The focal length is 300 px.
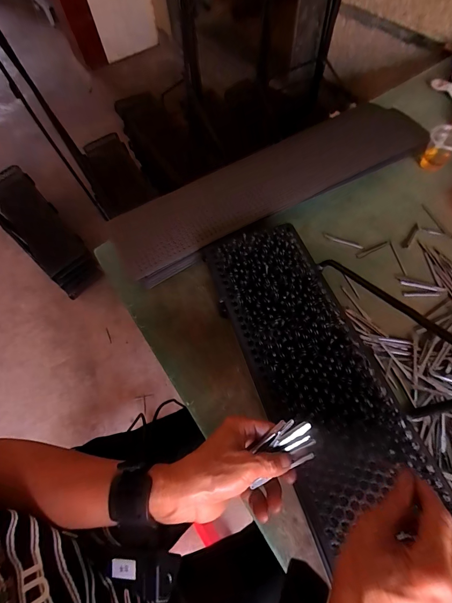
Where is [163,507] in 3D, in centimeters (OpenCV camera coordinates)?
(-5.2, 16.9, 25.4)

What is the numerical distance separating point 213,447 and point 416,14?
1.26m

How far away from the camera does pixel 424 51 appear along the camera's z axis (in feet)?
2.93

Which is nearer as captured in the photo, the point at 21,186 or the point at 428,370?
the point at 428,370

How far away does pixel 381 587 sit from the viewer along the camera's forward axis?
0.693 ft

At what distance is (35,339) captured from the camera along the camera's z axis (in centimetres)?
107.2

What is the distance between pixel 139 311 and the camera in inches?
18.39

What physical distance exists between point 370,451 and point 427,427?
126 mm

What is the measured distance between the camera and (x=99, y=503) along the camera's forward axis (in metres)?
0.26

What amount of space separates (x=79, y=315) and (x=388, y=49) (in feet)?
4.53

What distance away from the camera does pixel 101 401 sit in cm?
101.0

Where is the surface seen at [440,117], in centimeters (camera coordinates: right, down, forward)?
(49.8, -43.0, 69.2)

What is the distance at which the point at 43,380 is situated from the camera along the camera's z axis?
103.0 cm

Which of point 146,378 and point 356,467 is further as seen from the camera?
point 146,378

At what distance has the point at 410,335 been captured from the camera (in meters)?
0.45

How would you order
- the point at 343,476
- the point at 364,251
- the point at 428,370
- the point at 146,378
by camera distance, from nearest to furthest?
the point at 343,476 → the point at 428,370 → the point at 364,251 → the point at 146,378

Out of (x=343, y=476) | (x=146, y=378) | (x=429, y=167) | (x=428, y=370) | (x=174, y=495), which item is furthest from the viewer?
(x=146, y=378)

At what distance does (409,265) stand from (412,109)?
1.489 ft

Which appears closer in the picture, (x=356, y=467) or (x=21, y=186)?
(x=356, y=467)

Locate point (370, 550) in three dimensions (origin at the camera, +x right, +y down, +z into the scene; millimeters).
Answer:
(105, 181, 228)

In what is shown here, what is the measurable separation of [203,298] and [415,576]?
0.38 metres

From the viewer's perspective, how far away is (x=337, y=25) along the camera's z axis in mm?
1084

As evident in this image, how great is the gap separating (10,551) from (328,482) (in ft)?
0.91
